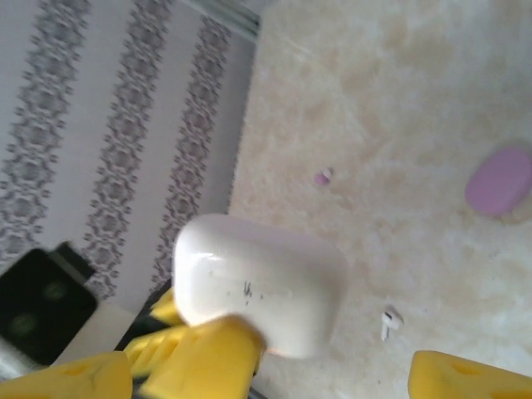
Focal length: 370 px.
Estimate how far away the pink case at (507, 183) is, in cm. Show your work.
True size ≈ 4.6 cm
Opposite edges: (484, 160), (523, 199)
Size in pixels = √((523 - 484)² + (199 - 160)²) = 55 px
Distance from the camera = focal length · true size / size in pixels = 370 · 4.6 / 55 = 30.9 cm
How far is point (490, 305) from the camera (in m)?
0.321
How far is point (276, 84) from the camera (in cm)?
66.8
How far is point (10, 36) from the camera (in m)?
0.573
